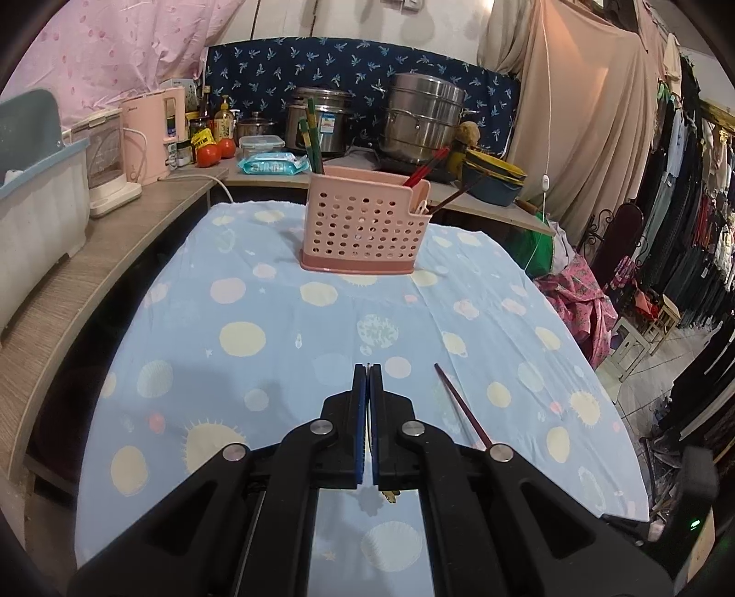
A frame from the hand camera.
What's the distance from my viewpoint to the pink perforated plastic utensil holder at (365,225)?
Around 38.6 cm

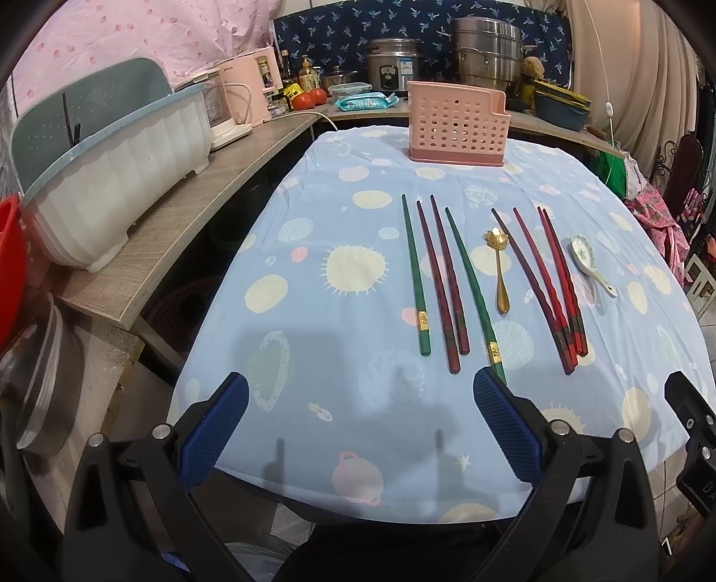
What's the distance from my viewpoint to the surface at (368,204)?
Around 35.4 cm

